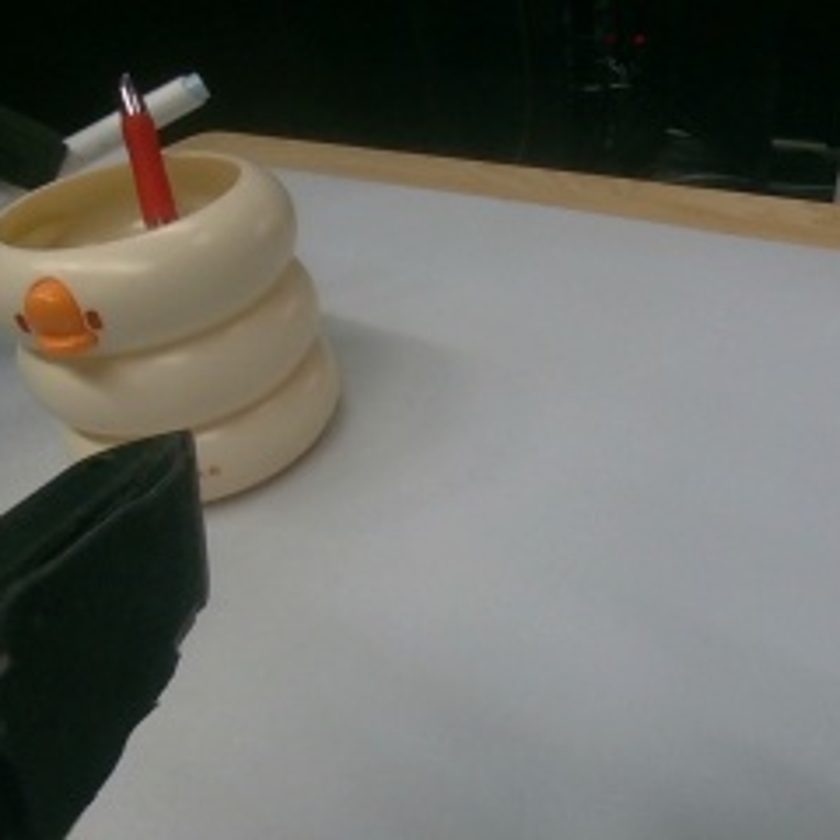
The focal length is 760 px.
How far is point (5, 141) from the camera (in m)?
0.29
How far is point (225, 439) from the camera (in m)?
0.25
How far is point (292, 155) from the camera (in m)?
0.62
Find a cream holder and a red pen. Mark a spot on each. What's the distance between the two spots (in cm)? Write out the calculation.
Cream holder: at (159, 320), depth ≈ 22.2 cm
Red pen: at (138, 131), depth ≈ 26.4 cm
Gap in the image plane ≈ 7.6 cm
Depth gap = 26.4 - 22.2 = 4.2 cm
Straight-line distance = sqrt(gap in the image plane^2 + depth gap^2) = sqrt(7.6^2 + 4.2^2) = 8.7 cm
